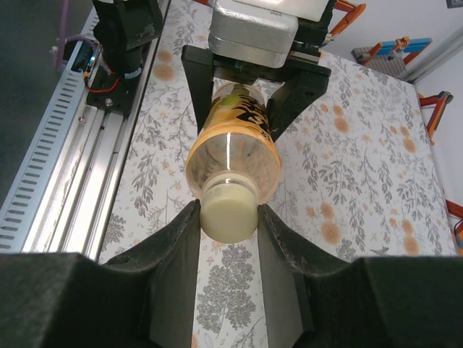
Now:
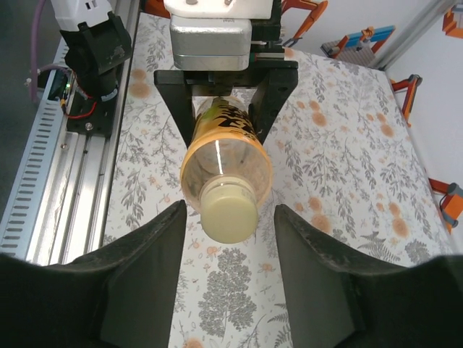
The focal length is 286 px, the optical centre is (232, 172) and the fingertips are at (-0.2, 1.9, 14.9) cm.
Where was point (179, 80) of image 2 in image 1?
[207, 60]
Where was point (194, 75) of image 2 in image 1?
[224, 59]
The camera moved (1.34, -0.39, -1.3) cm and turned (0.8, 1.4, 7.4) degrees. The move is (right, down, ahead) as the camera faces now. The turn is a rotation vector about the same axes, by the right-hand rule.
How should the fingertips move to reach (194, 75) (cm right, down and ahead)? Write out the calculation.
Match in image 1: (224, 59)
Lens distortion: small
Without the rotation = (224, 59) rotated by (-0.8, -1.4, -7.4) degrees = (203, 66)
Shift in x = 203 - 194 = 9 px, too small to triangulate
Depth ≈ 23.7 cm
Right of the camera = (x - centre x) × depth / focal length = (194 - 232) × 23.7 / 286 = -3.1 cm
Down from the camera = (y - centre y) × depth / focal length = (75 - 172) × 23.7 / 286 = -8.0 cm
From the fingertips = (right, down, depth) - fingertips = (-3.1, -8.0, 23.7) - (-0.2, 1.9, 14.9) = (-2.9, -9.9, 8.8) cm
Between the fingers? no
